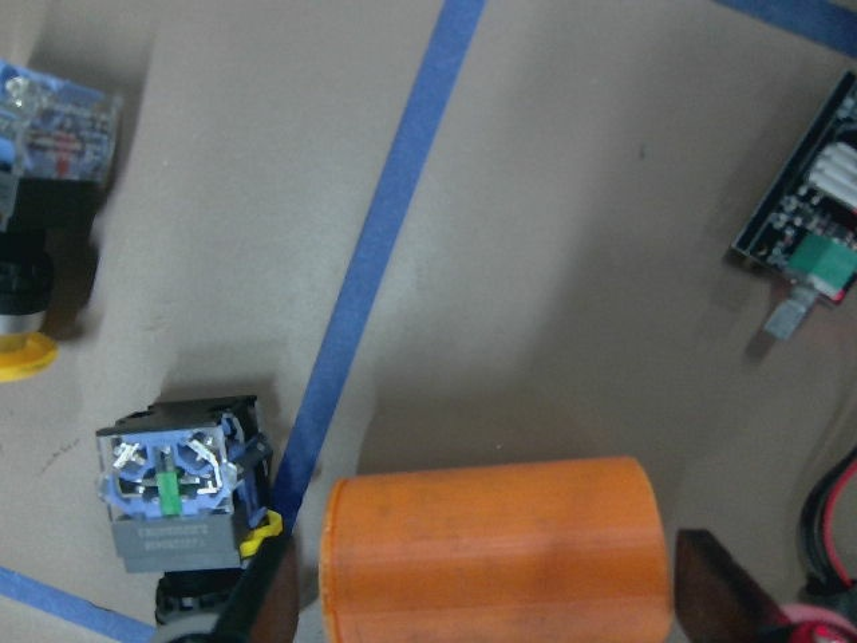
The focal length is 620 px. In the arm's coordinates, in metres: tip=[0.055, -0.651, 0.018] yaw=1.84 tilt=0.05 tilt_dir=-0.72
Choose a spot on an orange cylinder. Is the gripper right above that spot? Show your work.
Orange cylinder: pixel (513, 552)
Where the gripper would land: (480, 546)
Error right in the picture ≈ 0.007 m
Error up in the picture ≈ 0.007 m
Picture right, in the arm's axes = (cos(yaw), sin(yaw)) = (cos(1.84), sin(1.84)) = (-0.266, 0.964)
Picture up, in the arm's axes = (-sin(yaw), cos(yaw)) = (-0.964, -0.266)
Move = error right × picture right + error up × picture up = 0.007 × (-0.266, 0.964) + 0.007 × (-0.964, -0.266) = (-0.009, 0.005) m
Target = tip + move = (0.055, -0.651) + (-0.009, 0.005) = (0.046, -0.646) m
Distance to move = √((-0.009)² + 0.005²) = 0.010 m
Lined up (within 0.02 m)? 0.010 < 0.02, so yes
